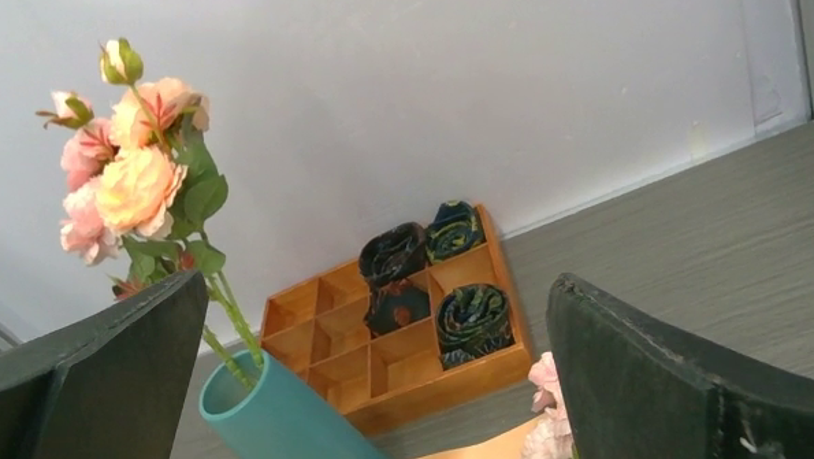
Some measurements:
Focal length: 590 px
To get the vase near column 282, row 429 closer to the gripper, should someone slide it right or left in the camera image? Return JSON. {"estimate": "right"}
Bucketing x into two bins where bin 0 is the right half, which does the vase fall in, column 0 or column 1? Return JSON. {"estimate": "column 1"}
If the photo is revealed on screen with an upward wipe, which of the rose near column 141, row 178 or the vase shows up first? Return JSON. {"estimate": "the vase"}
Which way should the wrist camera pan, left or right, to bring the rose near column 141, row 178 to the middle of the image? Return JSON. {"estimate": "left"}
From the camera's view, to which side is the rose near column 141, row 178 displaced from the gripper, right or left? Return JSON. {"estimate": "left"}
